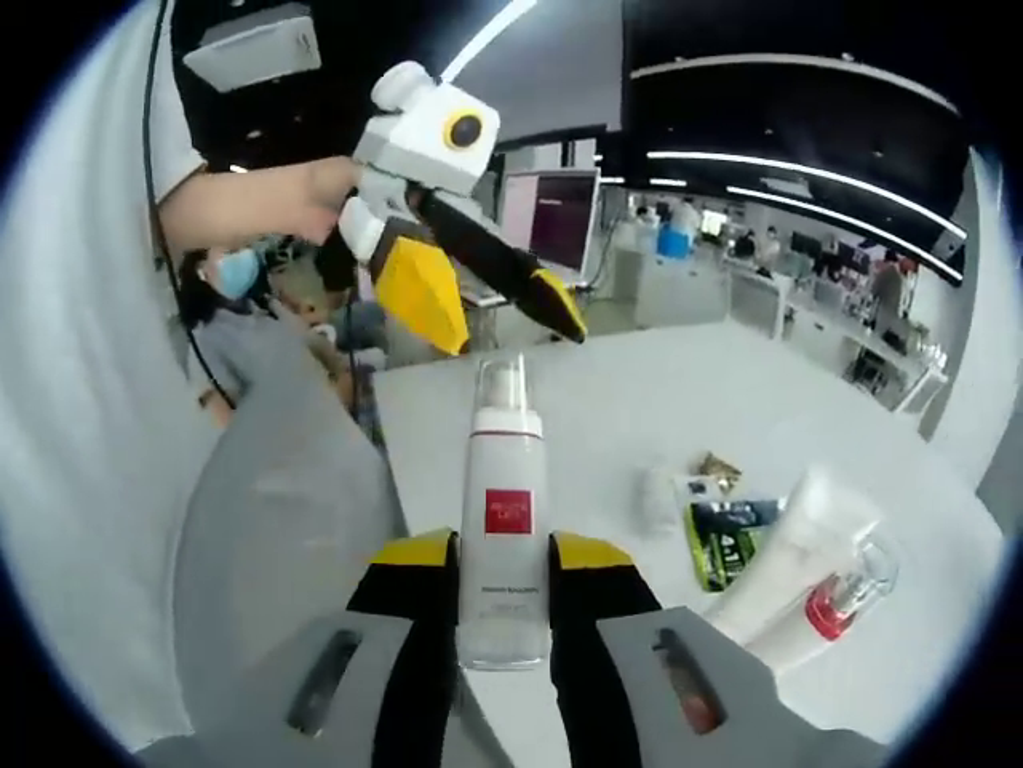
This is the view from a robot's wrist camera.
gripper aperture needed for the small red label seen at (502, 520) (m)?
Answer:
approximately 0.014 m
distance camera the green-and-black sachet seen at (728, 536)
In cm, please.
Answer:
approximately 28.1 cm
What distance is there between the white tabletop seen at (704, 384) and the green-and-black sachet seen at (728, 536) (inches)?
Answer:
approximately 15.2 in
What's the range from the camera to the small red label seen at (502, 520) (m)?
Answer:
approximately 0.101 m
